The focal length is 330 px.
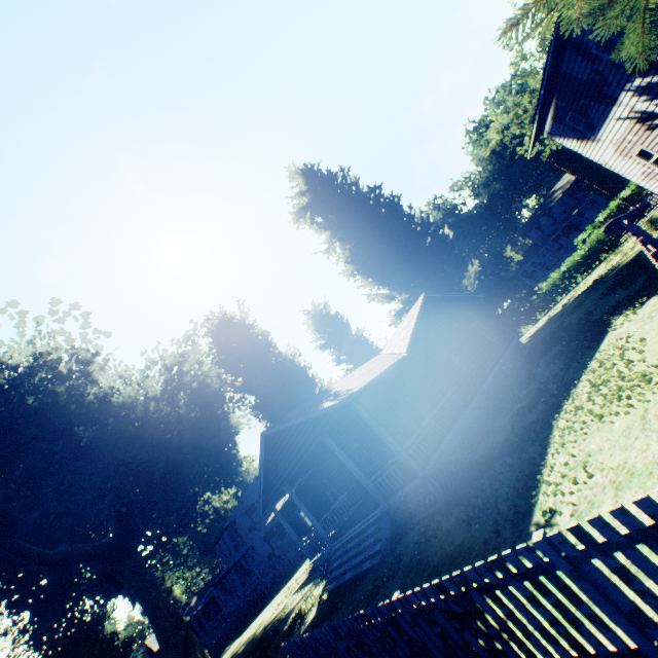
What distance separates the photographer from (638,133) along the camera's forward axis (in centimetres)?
1430

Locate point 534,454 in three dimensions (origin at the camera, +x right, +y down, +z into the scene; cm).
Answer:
(501, 308, 804)

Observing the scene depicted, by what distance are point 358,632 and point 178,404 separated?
2312 cm

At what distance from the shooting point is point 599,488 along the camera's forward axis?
16.8ft

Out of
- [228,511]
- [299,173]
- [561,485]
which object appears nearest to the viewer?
[561,485]

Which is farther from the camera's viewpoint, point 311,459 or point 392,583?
point 311,459

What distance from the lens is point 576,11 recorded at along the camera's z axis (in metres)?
1.95

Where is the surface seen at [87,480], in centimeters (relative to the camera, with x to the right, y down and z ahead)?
(-1443, 907, 1969)

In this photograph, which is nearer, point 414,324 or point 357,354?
point 414,324

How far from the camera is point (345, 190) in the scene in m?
30.0

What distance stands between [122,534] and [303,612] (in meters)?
17.0

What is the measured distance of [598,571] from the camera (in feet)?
8.80

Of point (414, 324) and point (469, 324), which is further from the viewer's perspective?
point (469, 324)

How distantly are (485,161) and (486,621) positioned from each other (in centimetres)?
9518

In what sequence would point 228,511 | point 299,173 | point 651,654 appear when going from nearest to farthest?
1. point 651,654
2. point 299,173
3. point 228,511

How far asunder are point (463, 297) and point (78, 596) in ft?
127

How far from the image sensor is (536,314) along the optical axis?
98.9ft

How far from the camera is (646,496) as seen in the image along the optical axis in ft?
7.66

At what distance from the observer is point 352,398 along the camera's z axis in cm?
1129

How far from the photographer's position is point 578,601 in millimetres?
2861

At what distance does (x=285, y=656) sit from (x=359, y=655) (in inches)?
350

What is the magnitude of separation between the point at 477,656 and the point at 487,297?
23.8 metres

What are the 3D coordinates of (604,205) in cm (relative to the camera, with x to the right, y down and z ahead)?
(4313, -1943, 5159)
